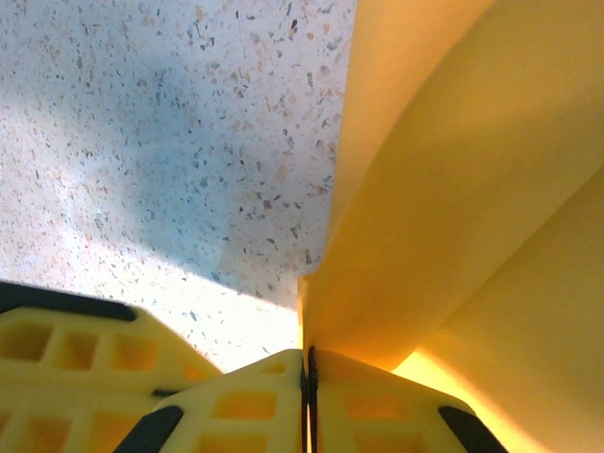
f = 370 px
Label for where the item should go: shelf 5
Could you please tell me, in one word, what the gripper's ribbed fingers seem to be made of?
Plastic

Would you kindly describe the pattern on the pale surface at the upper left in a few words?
Small grey and brown speckles

If I'm looking through this camera, how far away is the surface at x=247, y=354? Give it in centimetres. Round it.
14 cm

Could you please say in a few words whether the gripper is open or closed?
Closed, with its tips together

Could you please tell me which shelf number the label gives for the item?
Shelf 5

Which is further into the scene, the surface at x=114, y=224 or the spot at x=444, y=190?
the surface at x=114, y=224

